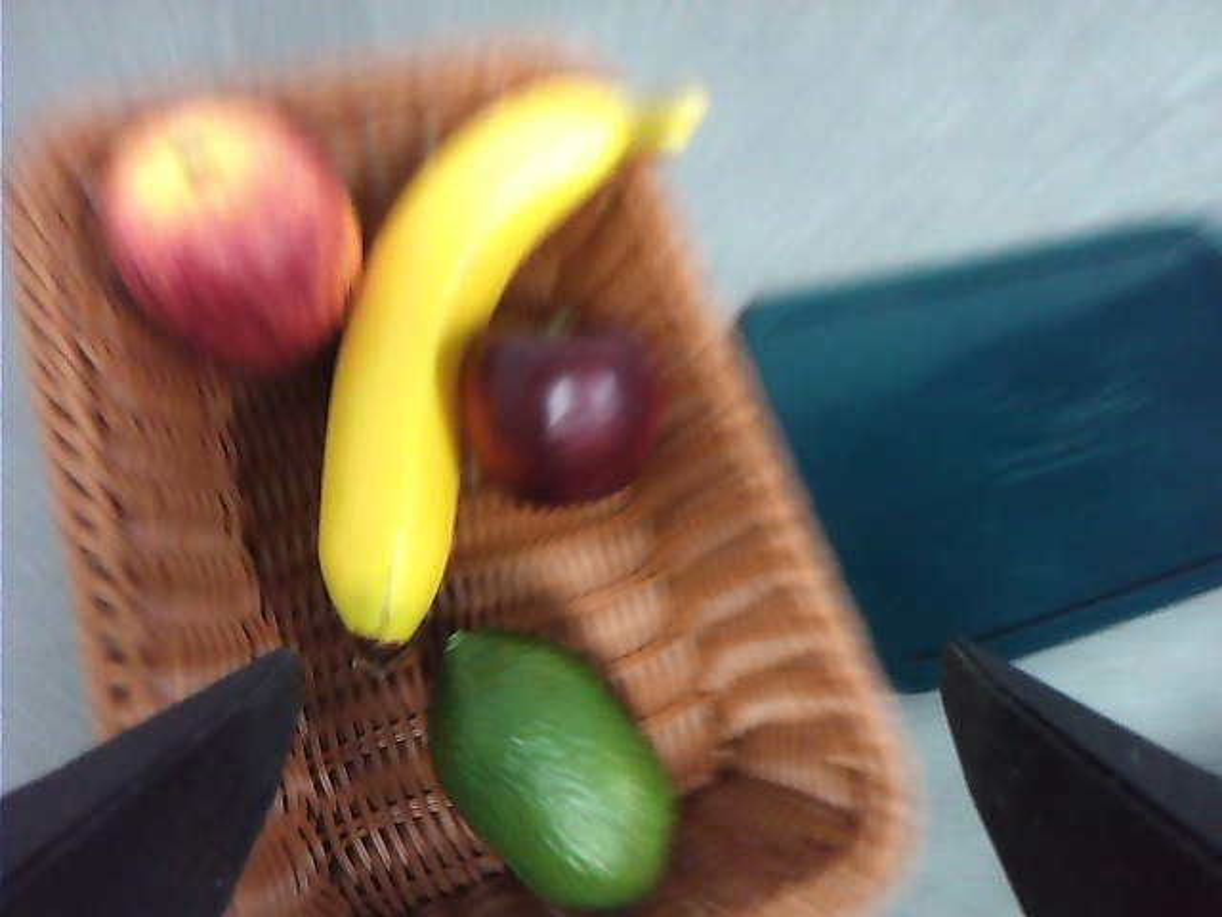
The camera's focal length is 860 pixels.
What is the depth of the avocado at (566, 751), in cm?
23.6
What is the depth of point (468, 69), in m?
0.30
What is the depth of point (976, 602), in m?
0.33
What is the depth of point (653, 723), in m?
0.29
